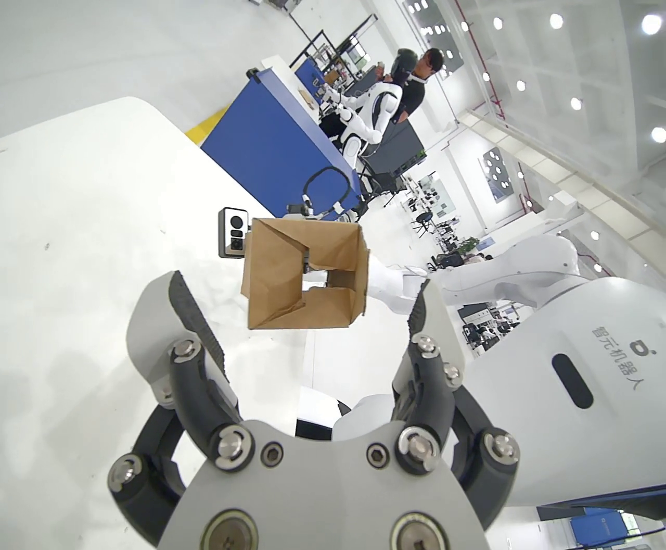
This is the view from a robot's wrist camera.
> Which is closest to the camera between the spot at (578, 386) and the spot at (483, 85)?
spot at (578, 386)
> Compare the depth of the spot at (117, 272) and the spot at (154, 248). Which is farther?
spot at (154, 248)
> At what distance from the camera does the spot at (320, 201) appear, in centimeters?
113
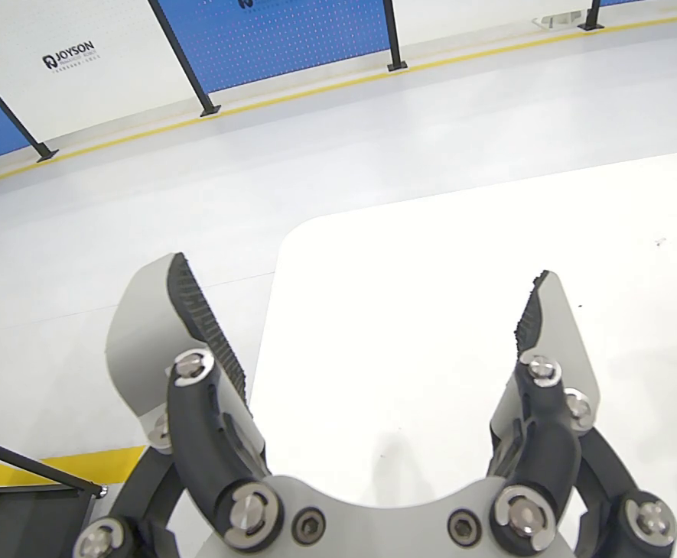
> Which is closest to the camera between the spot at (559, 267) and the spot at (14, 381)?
spot at (559, 267)
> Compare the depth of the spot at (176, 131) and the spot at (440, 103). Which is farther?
spot at (176, 131)
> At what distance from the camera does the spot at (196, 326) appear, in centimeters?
10
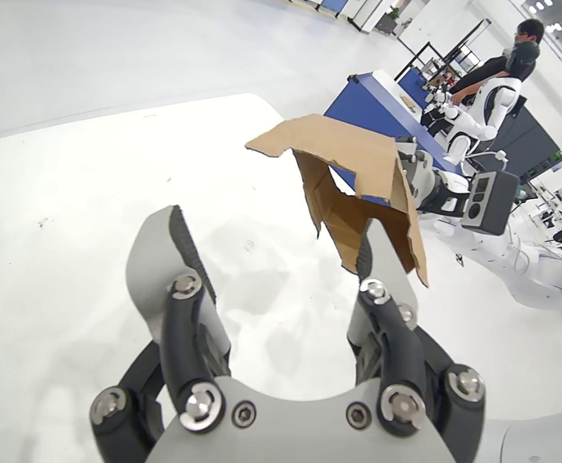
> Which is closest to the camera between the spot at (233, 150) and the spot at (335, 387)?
spot at (335, 387)
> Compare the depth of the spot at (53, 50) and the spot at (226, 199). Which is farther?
spot at (53, 50)
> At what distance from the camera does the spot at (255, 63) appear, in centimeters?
248
